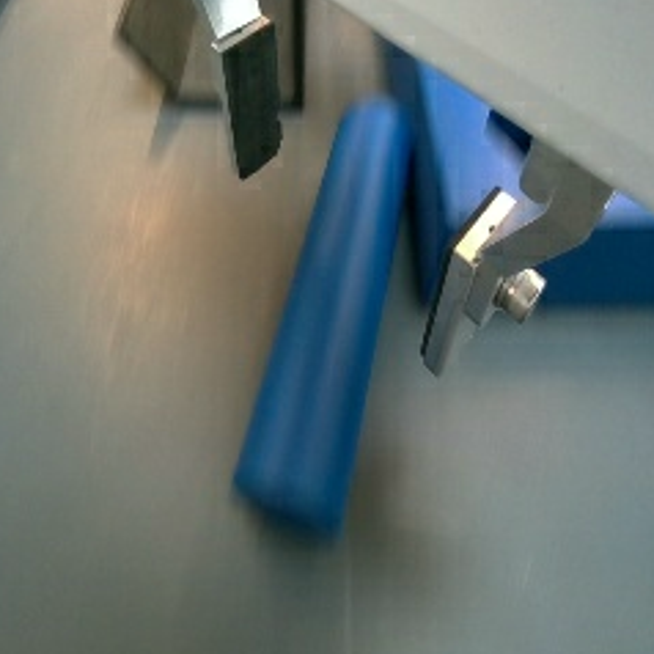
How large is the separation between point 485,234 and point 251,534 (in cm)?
11.7

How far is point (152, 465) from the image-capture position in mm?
173

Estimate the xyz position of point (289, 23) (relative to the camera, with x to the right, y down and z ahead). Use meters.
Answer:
(-0.025, -0.156, 0.289)

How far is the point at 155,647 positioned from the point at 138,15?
245mm

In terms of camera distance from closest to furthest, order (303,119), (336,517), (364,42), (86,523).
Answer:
(336,517)
(86,523)
(303,119)
(364,42)

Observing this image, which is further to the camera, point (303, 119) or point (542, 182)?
point (303, 119)

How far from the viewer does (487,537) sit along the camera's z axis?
0.550 feet

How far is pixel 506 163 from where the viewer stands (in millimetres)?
181

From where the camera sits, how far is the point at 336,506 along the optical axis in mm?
139

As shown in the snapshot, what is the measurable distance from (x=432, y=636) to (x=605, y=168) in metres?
0.135

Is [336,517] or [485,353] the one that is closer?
[336,517]

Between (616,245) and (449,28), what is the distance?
153 millimetres

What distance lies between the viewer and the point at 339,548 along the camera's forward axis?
164 millimetres

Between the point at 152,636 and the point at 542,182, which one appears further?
the point at 152,636

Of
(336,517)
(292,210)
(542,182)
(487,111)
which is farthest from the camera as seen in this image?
(292,210)

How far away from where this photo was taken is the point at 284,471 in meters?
0.134

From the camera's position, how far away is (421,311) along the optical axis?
0.685 ft

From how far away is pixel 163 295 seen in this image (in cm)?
20.6

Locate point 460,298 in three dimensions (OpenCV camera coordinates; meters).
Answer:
(0.036, -0.006, 0.118)

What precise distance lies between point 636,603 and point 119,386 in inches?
8.47

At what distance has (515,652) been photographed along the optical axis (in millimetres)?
152

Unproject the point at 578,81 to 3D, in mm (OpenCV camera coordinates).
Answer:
(36, -26, 61)

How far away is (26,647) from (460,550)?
0.516 feet
